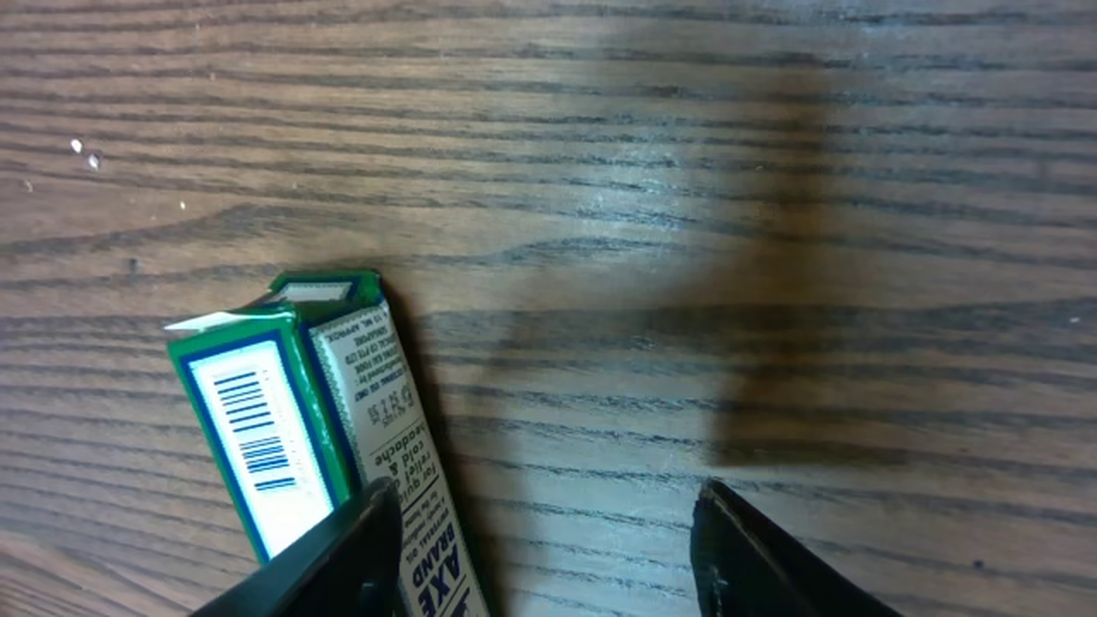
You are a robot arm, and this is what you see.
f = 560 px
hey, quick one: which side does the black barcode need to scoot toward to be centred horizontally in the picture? right
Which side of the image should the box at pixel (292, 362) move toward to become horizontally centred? right
